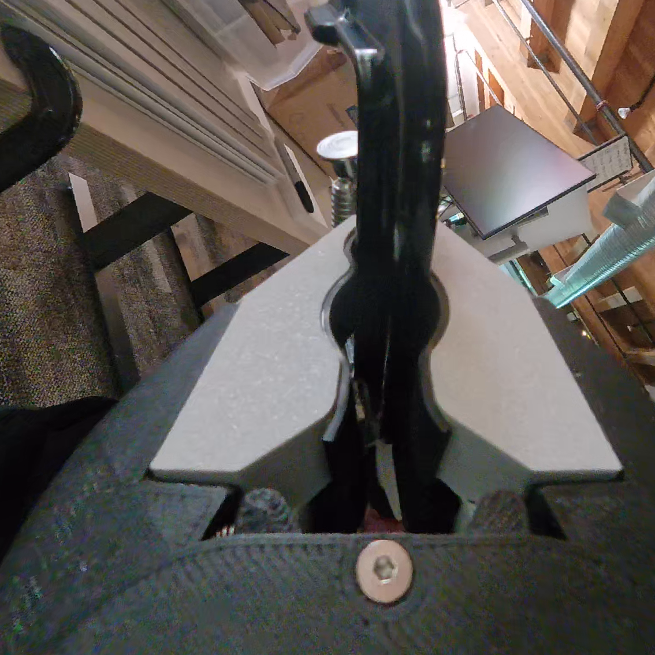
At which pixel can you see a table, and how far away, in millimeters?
(164,147), 394 millimeters

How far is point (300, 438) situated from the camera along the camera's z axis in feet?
0.24

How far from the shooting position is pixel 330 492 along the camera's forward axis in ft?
0.41

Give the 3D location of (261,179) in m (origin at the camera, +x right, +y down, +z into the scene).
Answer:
(-0.077, -0.190, 0.577)

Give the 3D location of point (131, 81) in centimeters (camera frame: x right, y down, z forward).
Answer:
(-14.7, -19.3, 35.5)

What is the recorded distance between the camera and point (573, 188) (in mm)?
1361

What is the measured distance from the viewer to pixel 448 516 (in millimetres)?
104

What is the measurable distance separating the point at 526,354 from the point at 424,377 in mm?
19

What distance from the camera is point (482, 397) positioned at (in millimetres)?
74

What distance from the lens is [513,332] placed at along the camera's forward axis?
0.08 metres

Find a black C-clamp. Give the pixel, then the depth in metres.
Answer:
[395, 63], 0.075 metres

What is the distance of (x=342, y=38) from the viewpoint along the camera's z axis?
8.6 centimetres

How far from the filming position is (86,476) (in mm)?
72
